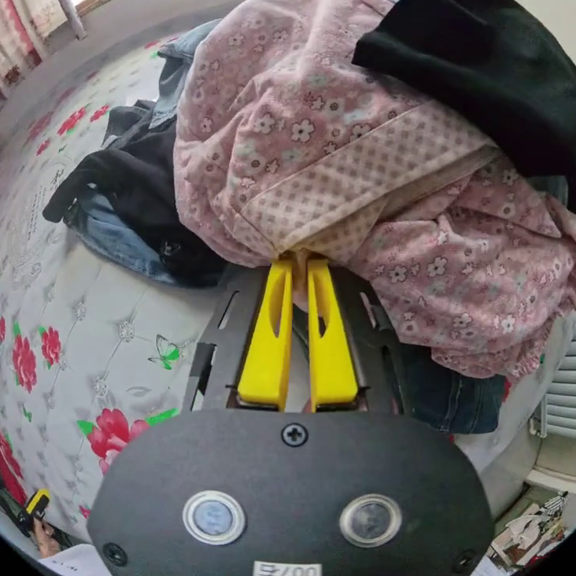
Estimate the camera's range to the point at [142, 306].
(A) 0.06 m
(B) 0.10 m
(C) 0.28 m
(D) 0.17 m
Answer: C
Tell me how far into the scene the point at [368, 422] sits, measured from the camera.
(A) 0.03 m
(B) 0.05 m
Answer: B
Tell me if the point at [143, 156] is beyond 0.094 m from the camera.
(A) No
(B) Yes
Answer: B
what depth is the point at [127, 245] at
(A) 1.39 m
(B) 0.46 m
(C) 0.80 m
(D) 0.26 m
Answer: D
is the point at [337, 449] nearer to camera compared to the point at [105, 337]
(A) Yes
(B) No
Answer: A
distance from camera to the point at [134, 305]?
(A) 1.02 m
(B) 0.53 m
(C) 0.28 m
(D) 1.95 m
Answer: C
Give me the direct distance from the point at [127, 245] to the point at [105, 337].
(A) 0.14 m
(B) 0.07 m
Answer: A
